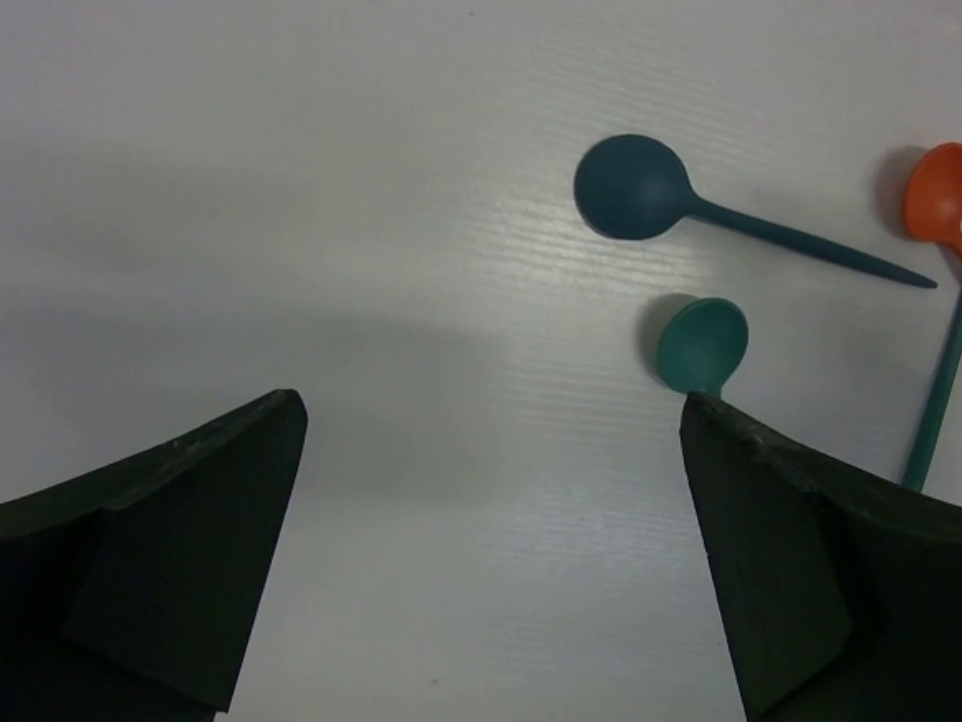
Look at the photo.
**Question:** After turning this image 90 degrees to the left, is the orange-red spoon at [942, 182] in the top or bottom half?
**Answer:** top

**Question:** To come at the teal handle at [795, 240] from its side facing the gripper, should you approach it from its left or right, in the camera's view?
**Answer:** left

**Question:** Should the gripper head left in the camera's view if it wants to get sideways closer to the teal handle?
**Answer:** no

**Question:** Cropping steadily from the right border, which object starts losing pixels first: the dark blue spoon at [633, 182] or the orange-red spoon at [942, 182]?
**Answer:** the orange-red spoon

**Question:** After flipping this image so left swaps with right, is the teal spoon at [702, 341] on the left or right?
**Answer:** left

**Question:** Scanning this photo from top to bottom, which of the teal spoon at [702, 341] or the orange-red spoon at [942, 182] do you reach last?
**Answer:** the teal spoon

